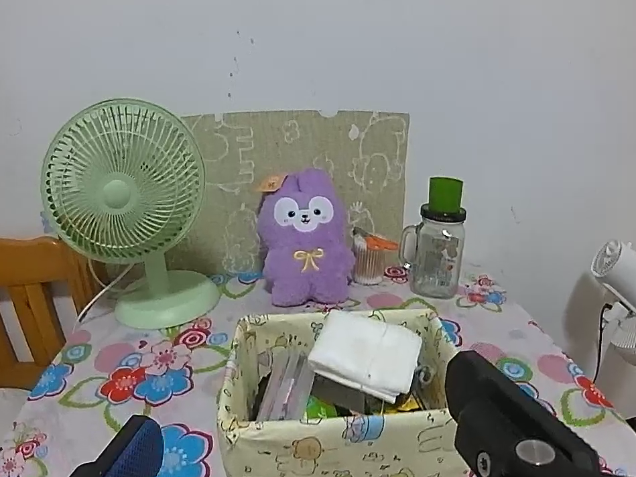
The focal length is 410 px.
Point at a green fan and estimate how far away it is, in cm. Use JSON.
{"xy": [124, 167], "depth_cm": 41.9}
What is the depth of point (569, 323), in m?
0.899
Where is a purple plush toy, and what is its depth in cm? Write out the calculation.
Position in the image: (302, 218)
Edges: (263, 243), (344, 233)
Span in the image = √((344 − 263)² + (243 − 233)²) = 82 px
True span ≈ 12.4 cm
Distance = focal length × true span ÷ span in the image = 410 × 12.4 ÷ 82 = 62.0 cm
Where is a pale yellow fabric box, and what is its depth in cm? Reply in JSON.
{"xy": [385, 454], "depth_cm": 28.4}
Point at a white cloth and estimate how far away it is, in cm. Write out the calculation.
Position in the image: (366, 354)
Edges: (320, 334), (414, 371)
Span in the image = √((414 − 320)² + (371 − 334)²) = 101 px
True span ≈ 8.7 cm
Distance = focal length × true span ÷ span in the image = 410 × 8.7 ÷ 101 = 35.3 cm
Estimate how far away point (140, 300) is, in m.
0.593
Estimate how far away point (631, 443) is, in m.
0.343
